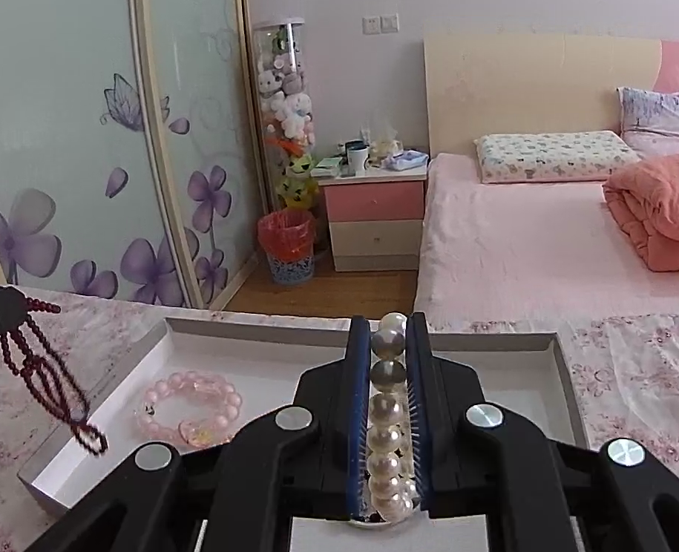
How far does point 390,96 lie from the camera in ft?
6.742

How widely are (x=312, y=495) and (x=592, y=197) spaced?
5.224 feet

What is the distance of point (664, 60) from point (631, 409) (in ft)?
7.097

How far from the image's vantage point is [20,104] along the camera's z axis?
90.6 centimetres

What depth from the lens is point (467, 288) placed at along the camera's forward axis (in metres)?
1.031

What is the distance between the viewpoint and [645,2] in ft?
5.011

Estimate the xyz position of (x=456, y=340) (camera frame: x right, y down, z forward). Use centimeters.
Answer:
(8.4, 4.8, 32.4)

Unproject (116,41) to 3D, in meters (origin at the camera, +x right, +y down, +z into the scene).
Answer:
(-0.752, -0.725, 1.219)

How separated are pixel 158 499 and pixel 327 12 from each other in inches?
89.34

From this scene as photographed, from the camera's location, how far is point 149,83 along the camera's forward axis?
1385 mm

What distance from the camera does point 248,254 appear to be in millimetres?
2228

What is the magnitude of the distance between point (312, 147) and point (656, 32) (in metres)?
1.849

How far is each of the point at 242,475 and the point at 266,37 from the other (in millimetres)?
2196

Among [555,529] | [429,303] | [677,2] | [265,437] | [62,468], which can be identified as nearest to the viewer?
[555,529]

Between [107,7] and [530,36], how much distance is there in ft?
5.716

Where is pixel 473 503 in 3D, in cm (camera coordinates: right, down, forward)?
(2.1, 4.0, 6.9)

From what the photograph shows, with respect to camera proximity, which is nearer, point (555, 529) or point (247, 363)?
point (555, 529)

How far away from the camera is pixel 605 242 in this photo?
111.1cm

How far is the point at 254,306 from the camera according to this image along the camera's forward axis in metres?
1.948

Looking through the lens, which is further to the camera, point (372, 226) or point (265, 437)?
point (372, 226)

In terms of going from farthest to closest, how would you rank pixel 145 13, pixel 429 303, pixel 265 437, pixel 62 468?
pixel 145 13 > pixel 429 303 > pixel 62 468 > pixel 265 437

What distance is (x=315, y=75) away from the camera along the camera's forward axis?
6.839ft

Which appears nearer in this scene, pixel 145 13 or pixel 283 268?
pixel 145 13
